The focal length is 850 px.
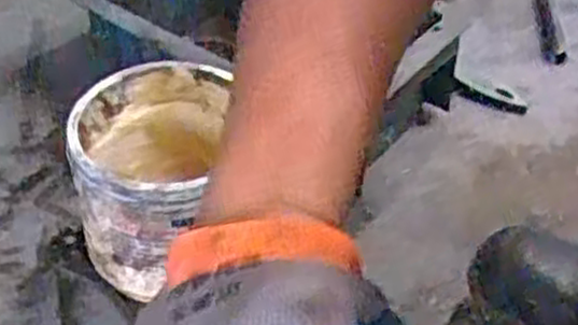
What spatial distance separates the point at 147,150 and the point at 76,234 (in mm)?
97

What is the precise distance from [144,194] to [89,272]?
144 millimetres

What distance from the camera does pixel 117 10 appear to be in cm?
80.1

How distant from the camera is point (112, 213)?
62.5 centimetres

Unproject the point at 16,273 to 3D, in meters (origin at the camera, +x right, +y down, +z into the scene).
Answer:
(-0.228, 0.093, 0.707)

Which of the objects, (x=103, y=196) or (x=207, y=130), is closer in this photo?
(x=103, y=196)

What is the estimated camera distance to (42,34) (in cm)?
96.8

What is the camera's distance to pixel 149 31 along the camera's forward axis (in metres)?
0.794

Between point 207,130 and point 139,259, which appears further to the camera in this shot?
point 207,130

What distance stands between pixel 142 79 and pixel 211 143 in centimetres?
10.7

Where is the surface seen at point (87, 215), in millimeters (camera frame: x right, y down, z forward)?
(-155, 41, 650)

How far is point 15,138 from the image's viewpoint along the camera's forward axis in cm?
85.1

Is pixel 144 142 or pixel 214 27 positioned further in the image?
pixel 214 27

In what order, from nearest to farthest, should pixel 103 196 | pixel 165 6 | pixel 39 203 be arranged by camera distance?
pixel 103 196, pixel 39 203, pixel 165 6

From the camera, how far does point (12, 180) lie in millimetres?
797

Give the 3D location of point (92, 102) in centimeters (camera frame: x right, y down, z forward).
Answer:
(-15.6, -4.7, 66.9)

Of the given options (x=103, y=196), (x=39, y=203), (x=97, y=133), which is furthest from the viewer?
(x=39, y=203)

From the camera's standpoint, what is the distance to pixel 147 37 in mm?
779

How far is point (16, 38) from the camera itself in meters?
0.957

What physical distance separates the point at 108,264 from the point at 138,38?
8.72 inches

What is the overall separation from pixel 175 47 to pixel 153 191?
0.237 meters

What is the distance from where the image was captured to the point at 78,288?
697 mm

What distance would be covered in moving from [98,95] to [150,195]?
122 mm
